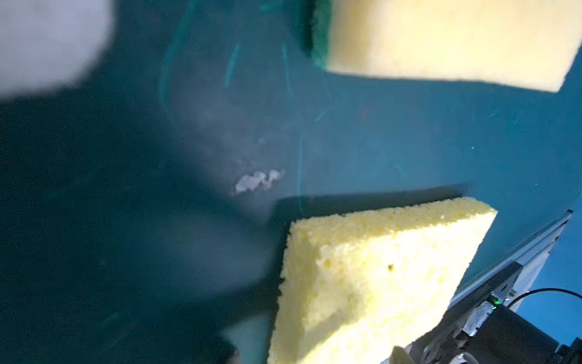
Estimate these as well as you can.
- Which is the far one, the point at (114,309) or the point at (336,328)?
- The point at (336,328)
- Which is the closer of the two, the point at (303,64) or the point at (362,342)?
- The point at (303,64)
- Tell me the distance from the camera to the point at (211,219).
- ~7.0 centimeters
